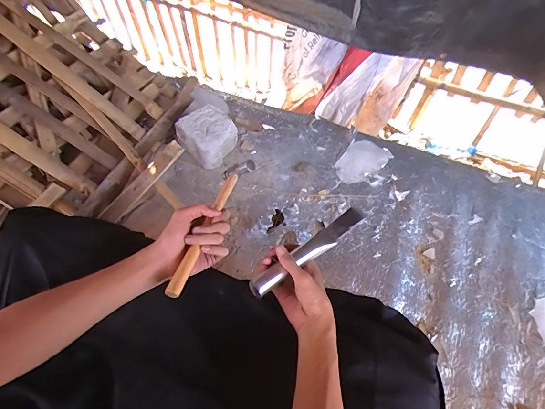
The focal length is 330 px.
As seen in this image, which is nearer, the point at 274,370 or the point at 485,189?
the point at 274,370

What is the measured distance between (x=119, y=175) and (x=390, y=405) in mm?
655

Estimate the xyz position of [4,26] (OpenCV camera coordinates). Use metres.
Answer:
(-0.567, -0.374, 0.707)

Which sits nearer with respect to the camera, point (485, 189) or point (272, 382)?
point (272, 382)

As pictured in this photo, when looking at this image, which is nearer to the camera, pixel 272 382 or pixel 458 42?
pixel 272 382

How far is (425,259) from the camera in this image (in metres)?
0.728

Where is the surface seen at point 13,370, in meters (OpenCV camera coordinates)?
(-0.315, 0.202, 0.407)

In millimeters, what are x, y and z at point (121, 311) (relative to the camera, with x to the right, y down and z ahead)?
(-220, 156, 488)

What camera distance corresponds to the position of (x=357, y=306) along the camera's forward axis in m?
0.576

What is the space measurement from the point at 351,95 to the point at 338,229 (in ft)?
2.839

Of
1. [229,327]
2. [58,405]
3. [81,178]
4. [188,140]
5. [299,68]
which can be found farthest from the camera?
[299,68]

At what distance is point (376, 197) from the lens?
0.811 metres

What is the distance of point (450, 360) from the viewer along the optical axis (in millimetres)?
618

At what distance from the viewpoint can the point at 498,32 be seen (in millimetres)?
1044

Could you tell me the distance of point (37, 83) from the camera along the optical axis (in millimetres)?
707

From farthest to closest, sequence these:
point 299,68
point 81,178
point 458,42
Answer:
point 299,68, point 458,42, point 81,178

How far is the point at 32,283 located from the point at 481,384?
74.1 centimetres

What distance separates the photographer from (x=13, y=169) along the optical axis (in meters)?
0.643

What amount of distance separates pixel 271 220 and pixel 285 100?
97.3cm

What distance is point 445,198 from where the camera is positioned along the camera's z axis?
2.621ft

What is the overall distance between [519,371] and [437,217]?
329 millimetres

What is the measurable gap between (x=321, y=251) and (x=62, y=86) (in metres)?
0.652

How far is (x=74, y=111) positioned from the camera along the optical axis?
0.735 meters
